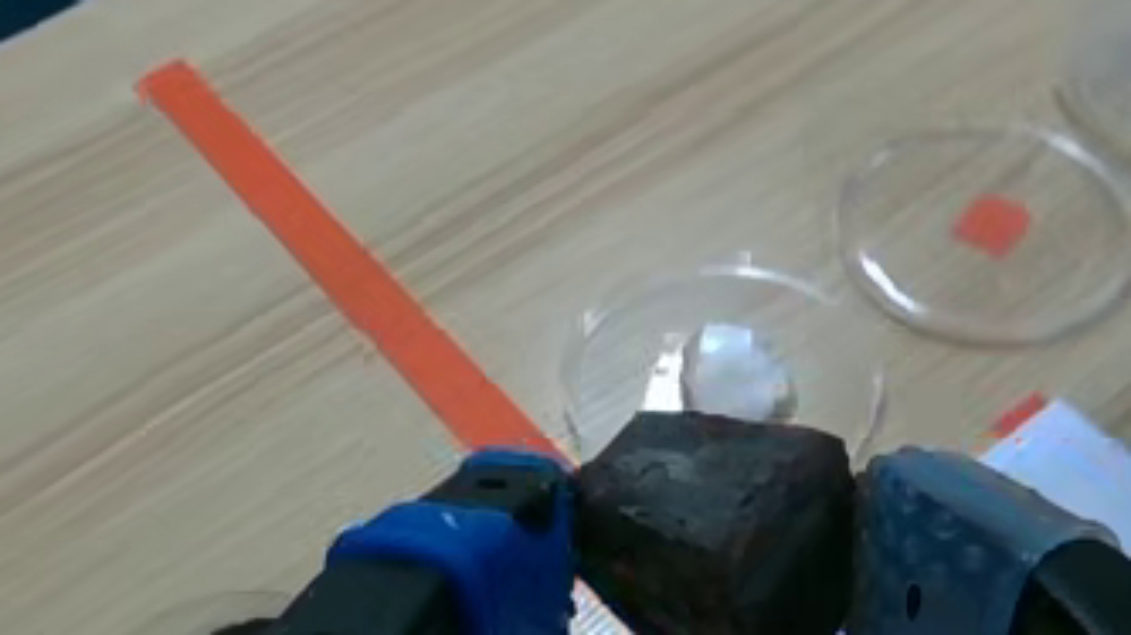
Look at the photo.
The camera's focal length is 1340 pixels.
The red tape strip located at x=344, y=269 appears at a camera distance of 16.9in.
